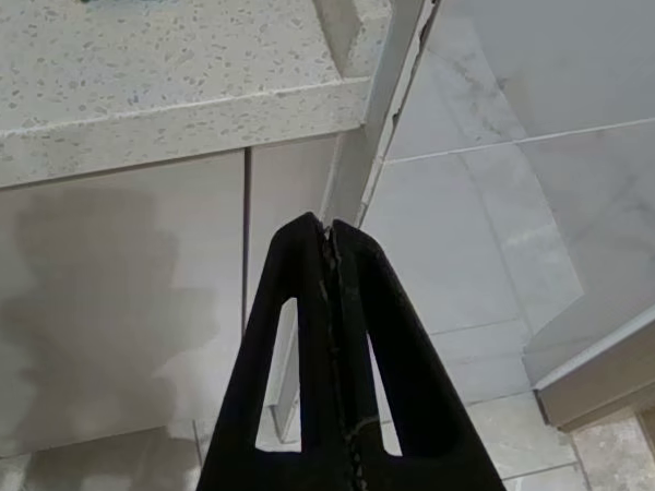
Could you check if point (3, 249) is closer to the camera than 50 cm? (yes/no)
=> yes
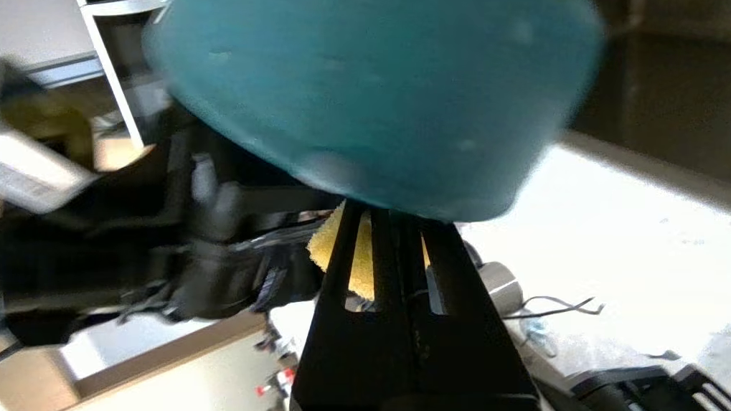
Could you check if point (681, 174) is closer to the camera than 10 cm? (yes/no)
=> no
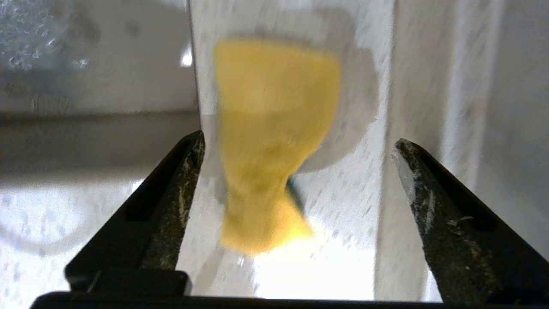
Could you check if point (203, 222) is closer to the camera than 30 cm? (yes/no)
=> yes
